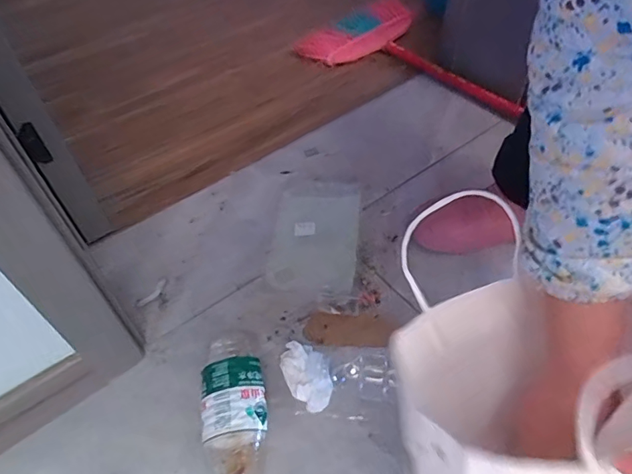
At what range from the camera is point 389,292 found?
27.48 inches

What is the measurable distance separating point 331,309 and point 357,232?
0.139 m

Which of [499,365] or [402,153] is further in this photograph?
[402,153]

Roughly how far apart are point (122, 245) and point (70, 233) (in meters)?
0.083

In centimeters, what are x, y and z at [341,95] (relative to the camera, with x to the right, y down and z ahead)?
(5.4, -30.4, 103.2)

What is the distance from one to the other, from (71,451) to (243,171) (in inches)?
20.34

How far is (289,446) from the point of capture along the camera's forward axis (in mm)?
576

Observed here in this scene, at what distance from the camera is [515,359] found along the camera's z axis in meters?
0.423

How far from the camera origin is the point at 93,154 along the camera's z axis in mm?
937

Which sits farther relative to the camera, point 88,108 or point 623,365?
point 88,108

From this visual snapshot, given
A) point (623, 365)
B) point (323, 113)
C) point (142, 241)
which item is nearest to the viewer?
point (623, 365)

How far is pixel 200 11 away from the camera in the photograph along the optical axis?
51.00 inches

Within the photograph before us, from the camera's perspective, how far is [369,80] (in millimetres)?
1043

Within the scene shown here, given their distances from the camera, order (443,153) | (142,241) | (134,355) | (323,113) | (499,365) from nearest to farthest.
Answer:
(499,365) < (134,355) < (142,241) < (443,153) < (323,113)

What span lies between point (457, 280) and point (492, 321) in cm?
29.1

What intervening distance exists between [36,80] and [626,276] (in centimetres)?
126.4

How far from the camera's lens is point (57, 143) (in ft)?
3.096

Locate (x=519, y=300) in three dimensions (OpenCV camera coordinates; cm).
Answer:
(17.6, 5.5, 41.6)

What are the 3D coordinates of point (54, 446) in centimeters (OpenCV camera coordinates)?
(-32.0, 25.7, 58.9)

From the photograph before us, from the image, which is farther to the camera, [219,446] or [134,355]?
[134,355]

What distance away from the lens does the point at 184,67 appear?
1.135 m

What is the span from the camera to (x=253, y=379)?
583mm

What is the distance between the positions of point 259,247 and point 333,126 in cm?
32.8
